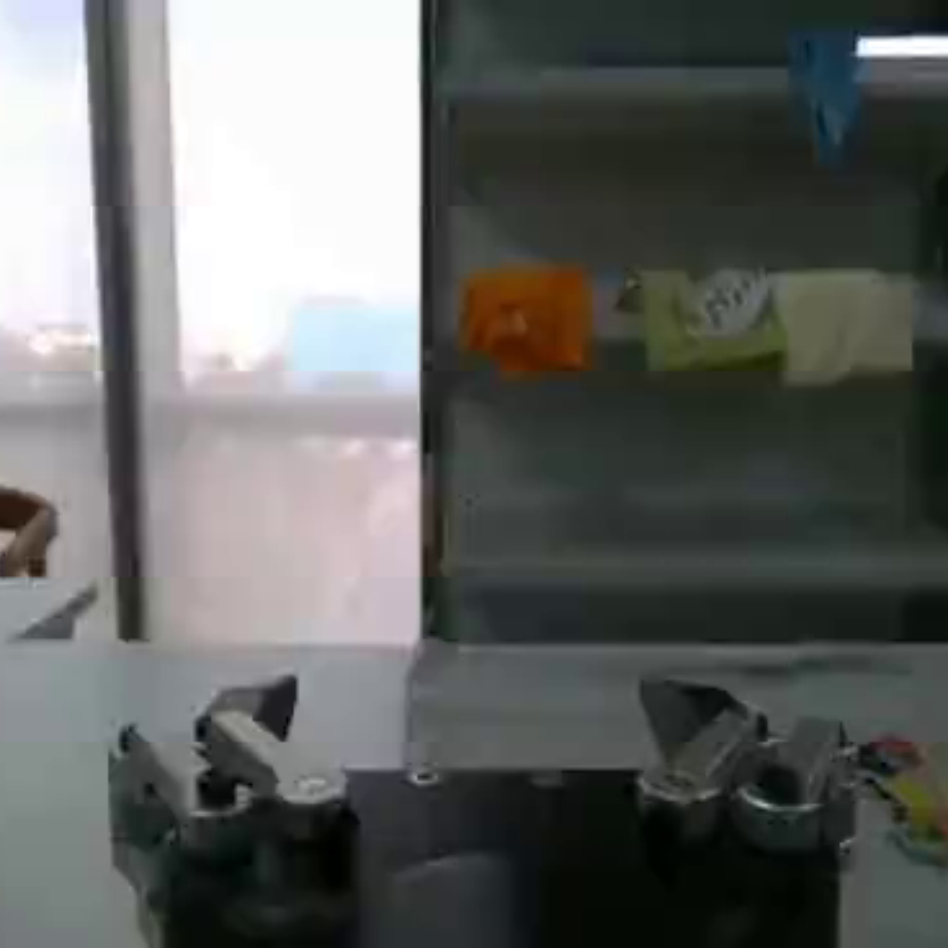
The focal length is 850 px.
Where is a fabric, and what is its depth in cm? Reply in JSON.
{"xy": [529, 307], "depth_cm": 119.8}
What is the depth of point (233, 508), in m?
1.896
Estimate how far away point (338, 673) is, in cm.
66.0
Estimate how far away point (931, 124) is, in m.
1.341
